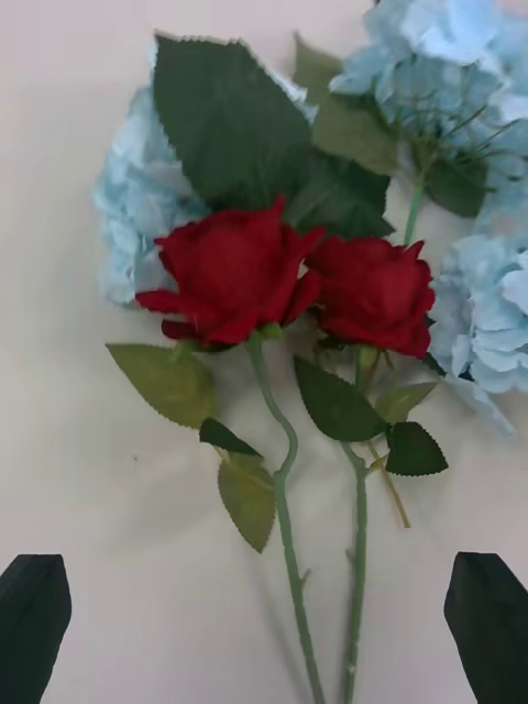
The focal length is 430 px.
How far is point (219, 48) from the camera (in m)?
0.22
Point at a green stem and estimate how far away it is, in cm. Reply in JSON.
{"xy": [285, 529], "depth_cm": 26.1}
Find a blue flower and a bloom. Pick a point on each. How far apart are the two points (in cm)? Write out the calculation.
Blue flower: pixel (479, 314), depth ≈ 25.5 cm
Bloom: pixel (362, 289), depth ≈ 22.8 cm
Offset in the image plane ≈ 7.7 cm
Depth offset = 25.5 - 22.8 = 2.7 cm
Distance = √(offset in the image plane² + depth offset²) = √(7.7² + 2.7²) = 8.2 cm
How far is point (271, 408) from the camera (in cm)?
26.4
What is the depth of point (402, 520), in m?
0.29
